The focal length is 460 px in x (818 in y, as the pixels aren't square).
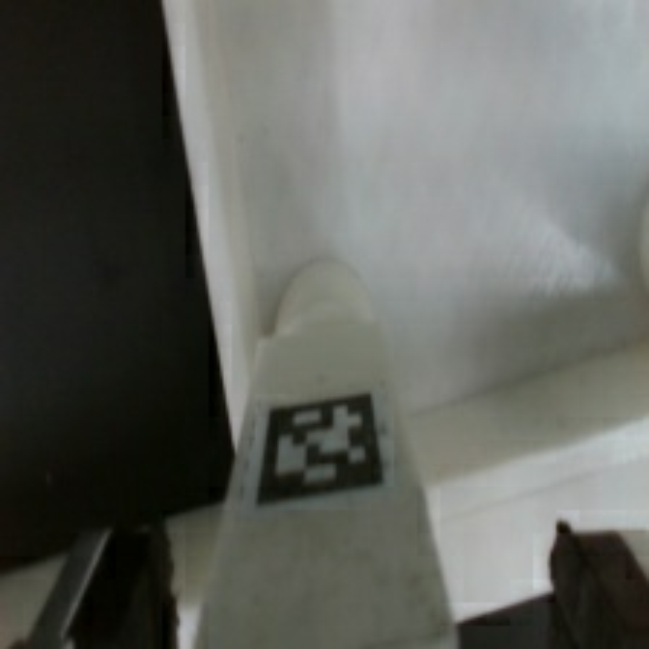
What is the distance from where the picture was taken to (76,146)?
13.5 centimetres

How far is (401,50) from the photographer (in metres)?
0.13

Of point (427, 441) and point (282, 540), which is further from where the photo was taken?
point (427, 441)

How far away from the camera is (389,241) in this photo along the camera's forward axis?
0.14 metres

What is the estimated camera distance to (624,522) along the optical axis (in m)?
0.13

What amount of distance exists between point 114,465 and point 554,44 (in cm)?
15.6

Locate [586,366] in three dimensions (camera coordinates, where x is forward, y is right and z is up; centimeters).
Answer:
(14.8, 8.3, -0.9)

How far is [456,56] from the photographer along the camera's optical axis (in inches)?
5.15

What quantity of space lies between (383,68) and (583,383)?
0.08m

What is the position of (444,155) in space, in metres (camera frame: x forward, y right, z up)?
(0.136, 0.034, 0.027)

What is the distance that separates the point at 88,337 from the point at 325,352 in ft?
0.29

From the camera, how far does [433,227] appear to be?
14.0 cm

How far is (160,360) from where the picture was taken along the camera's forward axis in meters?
0.15

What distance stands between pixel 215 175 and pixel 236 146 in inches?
0.92

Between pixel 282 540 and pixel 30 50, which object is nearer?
pixel 282 540

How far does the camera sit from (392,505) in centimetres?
7.4

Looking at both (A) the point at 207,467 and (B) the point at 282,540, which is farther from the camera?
(A) the point at 207,467

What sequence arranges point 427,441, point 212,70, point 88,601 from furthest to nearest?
point 427,441 → point 212,70 → point 88,601

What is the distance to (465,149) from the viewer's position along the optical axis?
136mm

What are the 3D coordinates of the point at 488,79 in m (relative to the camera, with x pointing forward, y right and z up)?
(0.132, 0.046, 0.039)

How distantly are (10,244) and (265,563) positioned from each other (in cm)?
11.8

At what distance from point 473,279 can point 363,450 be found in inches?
2.95

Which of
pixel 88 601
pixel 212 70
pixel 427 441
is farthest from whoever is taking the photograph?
pixel 427 441
